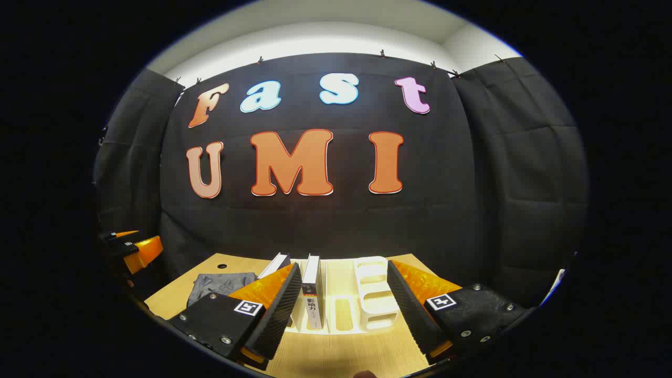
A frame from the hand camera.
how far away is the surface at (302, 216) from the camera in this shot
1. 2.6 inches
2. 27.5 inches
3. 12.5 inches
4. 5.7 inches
2
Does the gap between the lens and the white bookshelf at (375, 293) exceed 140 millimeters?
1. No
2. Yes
2
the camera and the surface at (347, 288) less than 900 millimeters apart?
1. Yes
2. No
1
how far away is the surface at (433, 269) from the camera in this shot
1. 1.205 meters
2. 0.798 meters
2
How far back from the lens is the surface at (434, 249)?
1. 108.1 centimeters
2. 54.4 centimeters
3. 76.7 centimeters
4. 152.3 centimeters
3
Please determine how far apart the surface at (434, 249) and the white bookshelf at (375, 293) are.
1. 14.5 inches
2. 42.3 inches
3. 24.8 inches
3
